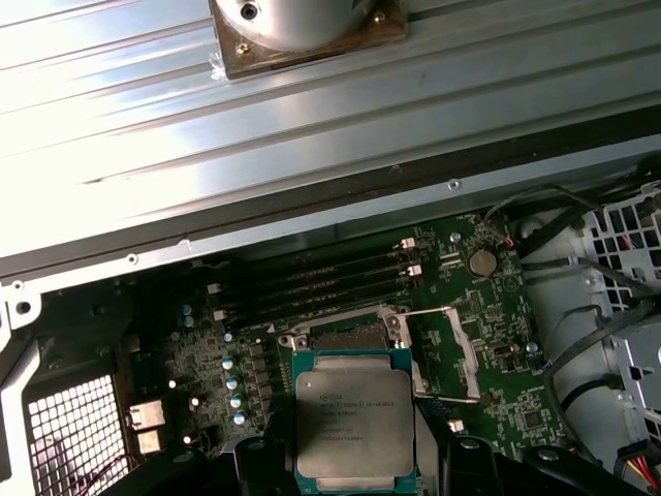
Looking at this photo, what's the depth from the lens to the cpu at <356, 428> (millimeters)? roughly 147 mm
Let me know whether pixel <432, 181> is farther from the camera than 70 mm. yes
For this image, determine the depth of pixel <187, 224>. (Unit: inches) roughly 6.8 in
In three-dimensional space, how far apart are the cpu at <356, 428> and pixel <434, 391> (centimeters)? roughly 18.0 cm
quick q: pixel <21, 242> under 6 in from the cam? no
